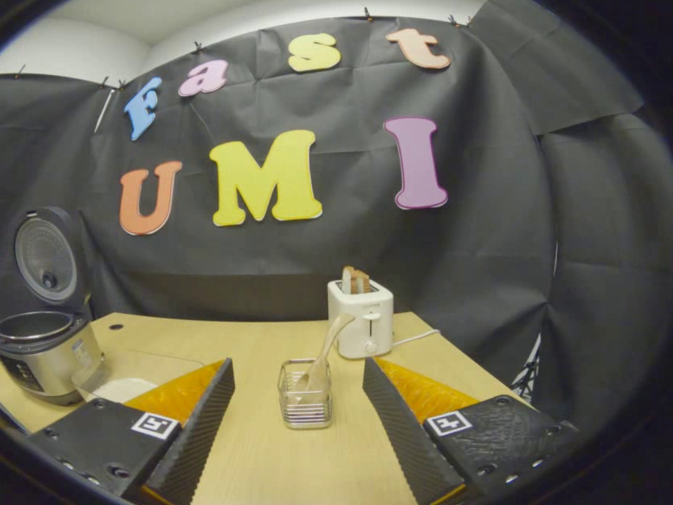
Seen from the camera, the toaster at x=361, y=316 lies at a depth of 53 cm.
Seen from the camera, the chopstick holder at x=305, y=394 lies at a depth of 32 cm.
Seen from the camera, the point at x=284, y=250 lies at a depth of 77 cm.
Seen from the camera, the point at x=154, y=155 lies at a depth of 80 cm.
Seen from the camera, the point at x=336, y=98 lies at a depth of 73 cm.
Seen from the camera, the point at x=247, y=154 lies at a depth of 77 cm.
